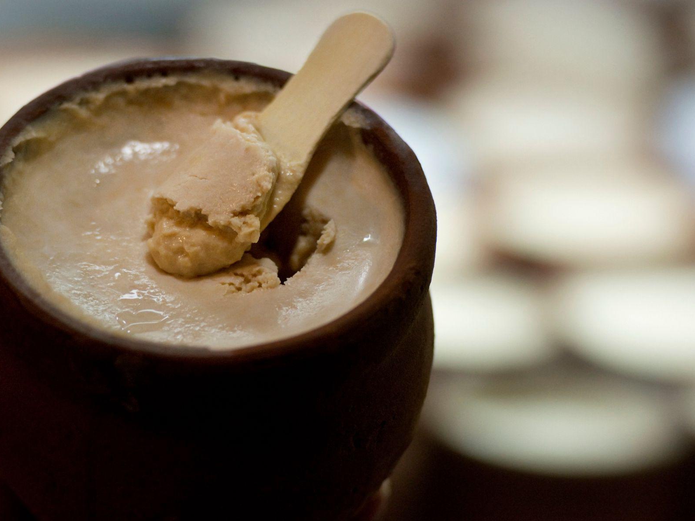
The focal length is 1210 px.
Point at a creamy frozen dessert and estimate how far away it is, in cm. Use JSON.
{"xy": [153, 203], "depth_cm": 19.7}
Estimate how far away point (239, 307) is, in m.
0.185
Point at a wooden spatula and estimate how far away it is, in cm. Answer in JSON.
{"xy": [322, 92], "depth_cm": 20.4}
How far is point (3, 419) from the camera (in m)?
0.187
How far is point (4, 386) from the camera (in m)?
0.185
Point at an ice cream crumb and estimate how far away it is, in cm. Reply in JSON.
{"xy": [249, 275], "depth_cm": 19.3}
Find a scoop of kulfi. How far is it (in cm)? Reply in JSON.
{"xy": [215, 201], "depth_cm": 19.3}
